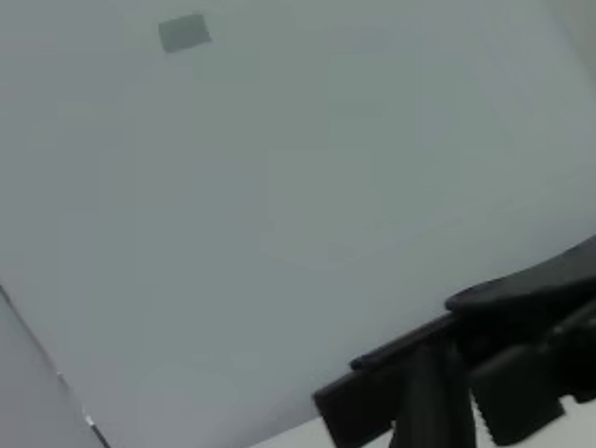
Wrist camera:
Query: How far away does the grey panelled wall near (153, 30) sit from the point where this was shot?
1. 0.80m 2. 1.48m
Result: 1
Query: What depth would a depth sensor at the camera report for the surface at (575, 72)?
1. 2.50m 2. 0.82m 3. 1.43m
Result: 2
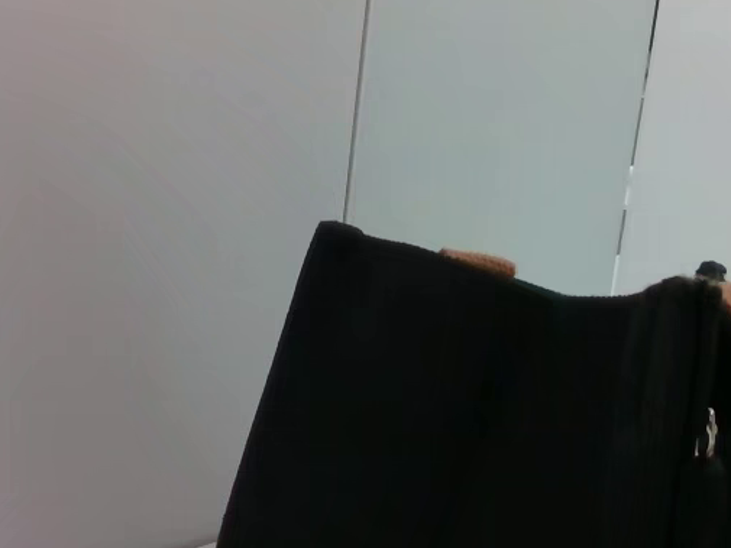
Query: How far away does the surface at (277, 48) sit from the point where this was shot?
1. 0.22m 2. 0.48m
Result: 2
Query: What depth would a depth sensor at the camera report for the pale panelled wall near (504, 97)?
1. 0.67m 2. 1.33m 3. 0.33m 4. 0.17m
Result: 1
